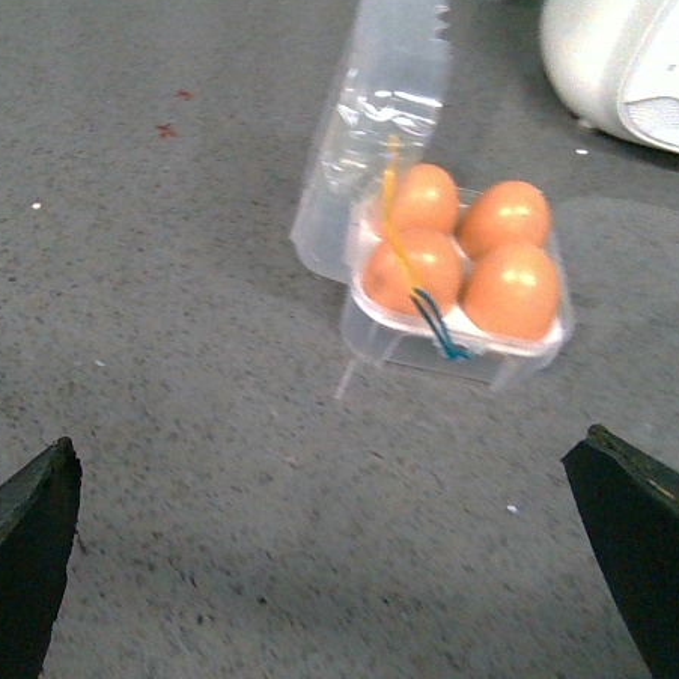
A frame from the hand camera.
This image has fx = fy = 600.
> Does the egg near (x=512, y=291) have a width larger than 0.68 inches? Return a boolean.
True
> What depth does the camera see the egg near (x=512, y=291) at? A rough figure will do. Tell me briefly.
Estimated at 10 inches.
